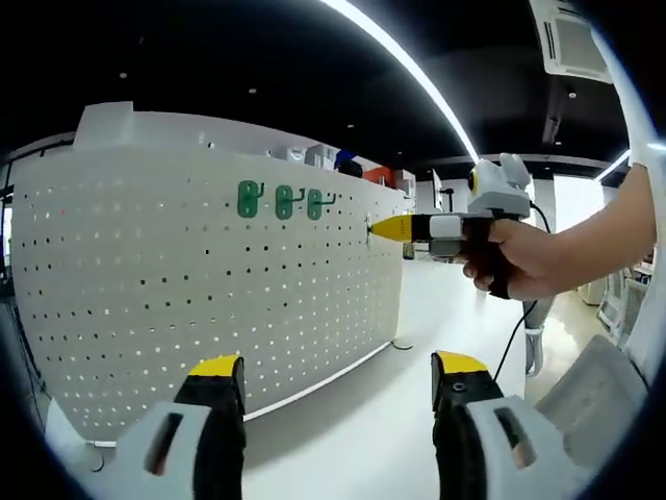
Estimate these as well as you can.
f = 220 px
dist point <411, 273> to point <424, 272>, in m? 0.114
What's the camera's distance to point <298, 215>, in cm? 29.3
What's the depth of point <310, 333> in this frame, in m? 0.328
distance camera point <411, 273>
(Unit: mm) 1416
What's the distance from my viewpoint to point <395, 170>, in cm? 486.8
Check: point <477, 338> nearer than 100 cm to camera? Yes.
